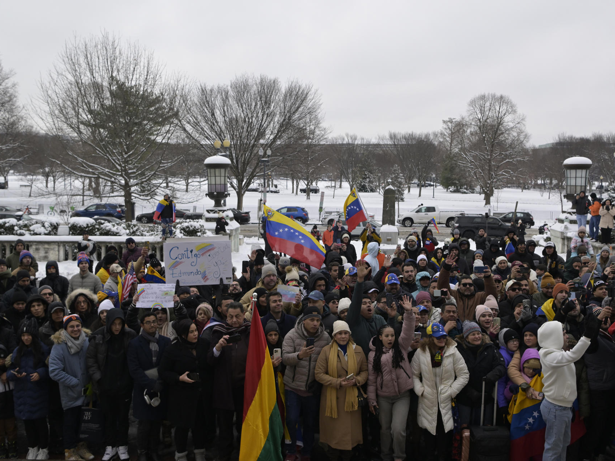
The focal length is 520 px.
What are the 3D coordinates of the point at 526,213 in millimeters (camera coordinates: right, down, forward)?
(15273, -1218, 36209)

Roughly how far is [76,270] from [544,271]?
39.8 feet

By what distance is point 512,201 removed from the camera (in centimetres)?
6622

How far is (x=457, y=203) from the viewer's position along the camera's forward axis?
62.3m

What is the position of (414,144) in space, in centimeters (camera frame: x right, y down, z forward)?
(1535, -1222, 7463)

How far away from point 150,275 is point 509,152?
5614 cm

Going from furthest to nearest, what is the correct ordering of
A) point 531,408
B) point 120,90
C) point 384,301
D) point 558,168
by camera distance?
point 558,168 > point 120,90 > point 384,301 > point 531,408

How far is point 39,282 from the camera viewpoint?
31.0 feet

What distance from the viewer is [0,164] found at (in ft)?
166

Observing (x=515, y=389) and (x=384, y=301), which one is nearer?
(x=515, y=389)

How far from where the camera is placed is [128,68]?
26.1 metres

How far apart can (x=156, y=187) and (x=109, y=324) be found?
23340 millimetres

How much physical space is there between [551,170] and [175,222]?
66.8 meters

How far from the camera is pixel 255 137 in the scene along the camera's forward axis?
37357mm

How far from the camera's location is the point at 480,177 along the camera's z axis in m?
58.1

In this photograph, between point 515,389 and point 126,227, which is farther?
point 126,227

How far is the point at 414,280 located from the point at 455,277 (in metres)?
1.05

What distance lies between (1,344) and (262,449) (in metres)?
3.05

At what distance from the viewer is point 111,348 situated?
18.3 ft

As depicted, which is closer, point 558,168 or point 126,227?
point 126,227

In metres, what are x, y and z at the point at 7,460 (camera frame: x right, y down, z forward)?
(-3.15, 2.41, 5.59)

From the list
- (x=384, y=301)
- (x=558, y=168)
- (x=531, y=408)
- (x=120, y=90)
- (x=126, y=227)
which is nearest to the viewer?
(x=531, y=408)

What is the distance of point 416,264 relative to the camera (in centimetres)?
937
